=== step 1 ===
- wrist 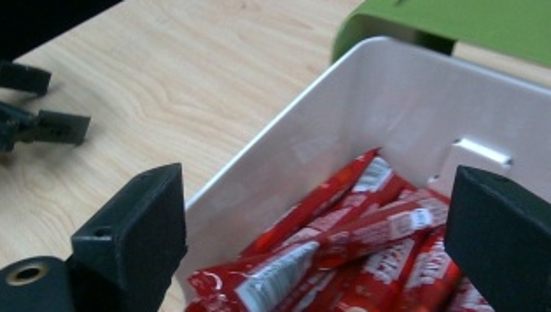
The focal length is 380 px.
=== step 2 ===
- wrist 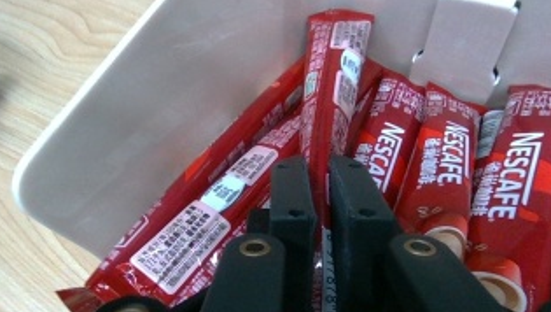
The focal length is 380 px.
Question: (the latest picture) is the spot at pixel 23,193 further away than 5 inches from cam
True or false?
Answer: false

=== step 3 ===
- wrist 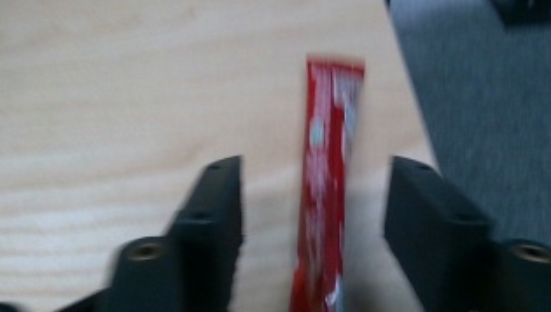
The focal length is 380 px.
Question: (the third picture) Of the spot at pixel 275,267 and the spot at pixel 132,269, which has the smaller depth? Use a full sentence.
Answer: Of the two, the spot at pixel 275,267 and the spot at pixel 132,269, the one nearest the camera is the spot at pixel 132,269.

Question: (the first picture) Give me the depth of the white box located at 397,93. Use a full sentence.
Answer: Measured from the camera, the white box located at 397,93 is 7.3 inches away.

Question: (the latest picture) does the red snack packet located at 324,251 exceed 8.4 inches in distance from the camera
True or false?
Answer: false

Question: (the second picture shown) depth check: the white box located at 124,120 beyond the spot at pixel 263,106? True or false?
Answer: false

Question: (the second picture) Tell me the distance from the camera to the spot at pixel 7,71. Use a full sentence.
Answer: The camera sees the spot at pixel 7,71 at a depth of 10.9 inches.

